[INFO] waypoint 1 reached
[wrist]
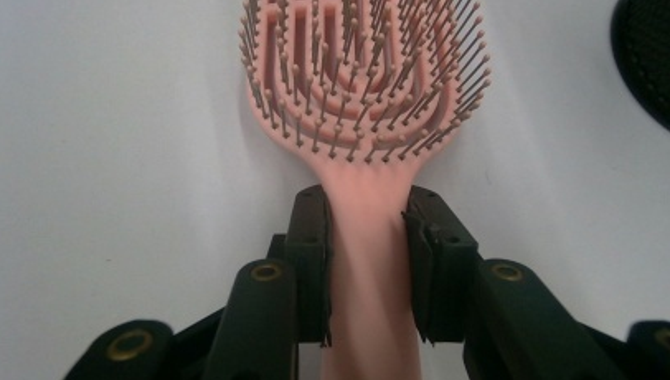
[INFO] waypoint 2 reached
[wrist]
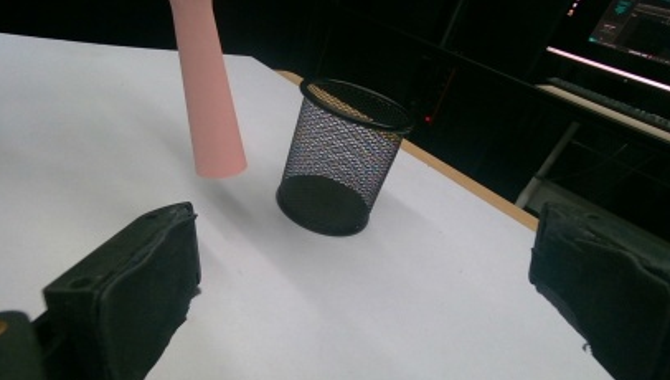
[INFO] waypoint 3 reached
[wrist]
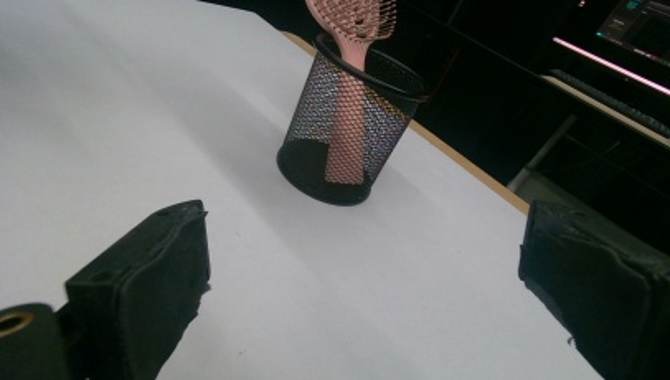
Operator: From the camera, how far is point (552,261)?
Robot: Roughly 0.08 m
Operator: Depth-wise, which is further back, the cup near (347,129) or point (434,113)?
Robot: Point (434,113)
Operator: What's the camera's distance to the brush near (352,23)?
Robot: Roughly 0.26 m
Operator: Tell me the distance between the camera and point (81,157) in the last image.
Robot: Roughly 0.21 m
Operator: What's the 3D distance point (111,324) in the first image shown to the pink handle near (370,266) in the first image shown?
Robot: Roughly 0.08 m
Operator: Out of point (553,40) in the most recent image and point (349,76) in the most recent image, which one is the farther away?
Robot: Point (553,40) in the most recent image
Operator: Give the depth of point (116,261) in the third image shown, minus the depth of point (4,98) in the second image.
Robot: -0.24 m
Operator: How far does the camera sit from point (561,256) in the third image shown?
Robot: Roughly 0.08 m
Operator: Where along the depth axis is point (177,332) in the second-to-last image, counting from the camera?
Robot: Roughly 0.18 m
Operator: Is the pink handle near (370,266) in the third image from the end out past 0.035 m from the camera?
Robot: Yes
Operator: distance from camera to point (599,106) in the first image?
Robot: Roughly 0.13 m
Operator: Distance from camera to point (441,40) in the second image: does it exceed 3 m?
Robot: No
